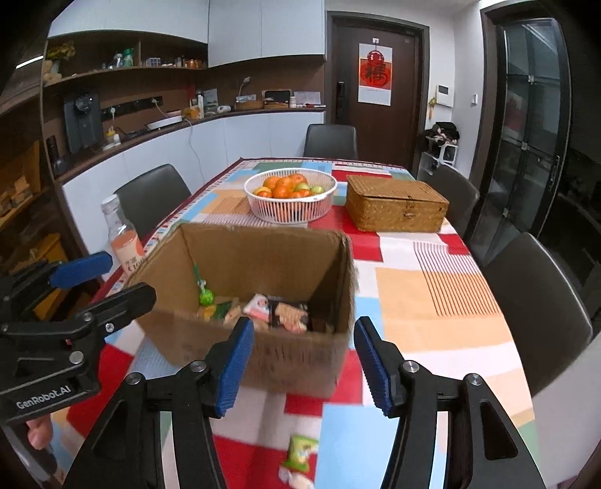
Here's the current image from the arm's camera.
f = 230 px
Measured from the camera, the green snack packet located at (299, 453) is 0.184 m away.
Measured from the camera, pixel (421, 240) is 0.518 m away.
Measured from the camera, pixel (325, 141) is 1.528 m away.
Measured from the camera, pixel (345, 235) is 0.263 m away.
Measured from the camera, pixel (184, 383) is 0.065 m away.
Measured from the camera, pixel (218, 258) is 0.315 m away.
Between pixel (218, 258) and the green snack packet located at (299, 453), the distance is 0.273 m.
